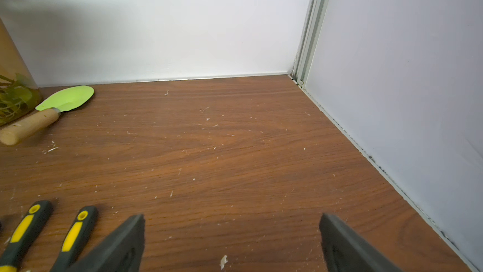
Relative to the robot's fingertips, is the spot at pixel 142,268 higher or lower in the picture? In the picture, the spot at pixel 142,268 appears lower than the robot's fingertips.
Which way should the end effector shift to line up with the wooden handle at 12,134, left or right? Left for the wooden handle at 12,134.
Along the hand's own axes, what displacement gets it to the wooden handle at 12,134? Shift 11.5 in left, 1.6 in down and 6.0 in forward.
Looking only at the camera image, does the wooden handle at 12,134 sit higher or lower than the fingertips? In the camera image, the wooden handle at 12,134 appears higher than the fingertips.
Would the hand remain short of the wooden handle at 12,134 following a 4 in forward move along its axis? yep
